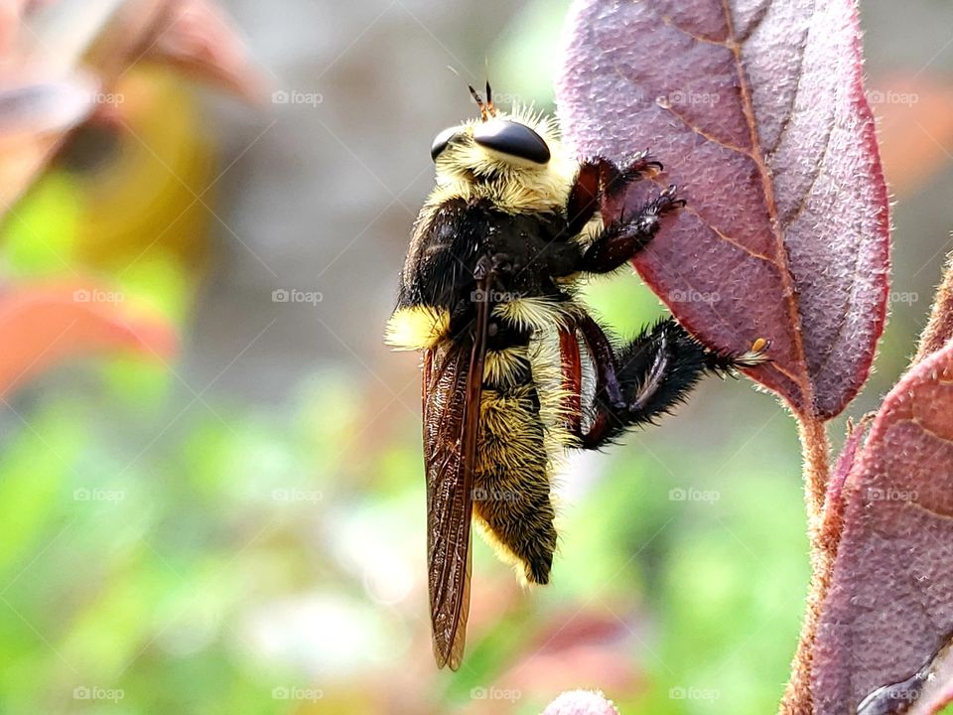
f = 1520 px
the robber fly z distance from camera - 2.7 inches
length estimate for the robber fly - 0.9 inches
